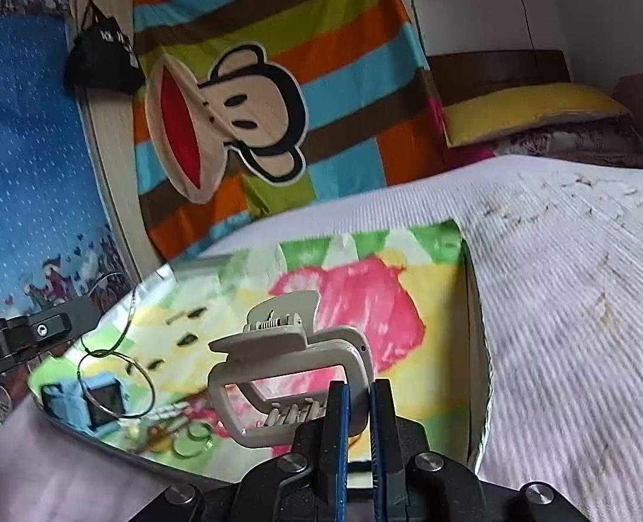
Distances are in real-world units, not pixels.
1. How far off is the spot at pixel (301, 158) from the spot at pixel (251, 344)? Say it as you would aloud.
Fifty-four inches
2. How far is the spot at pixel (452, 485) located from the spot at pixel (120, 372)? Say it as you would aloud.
Thirteen inches
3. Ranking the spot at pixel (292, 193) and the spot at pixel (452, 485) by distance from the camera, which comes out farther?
The spot at pixel (292, 193)
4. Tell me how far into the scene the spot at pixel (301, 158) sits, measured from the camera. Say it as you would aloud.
Fifty-six inches
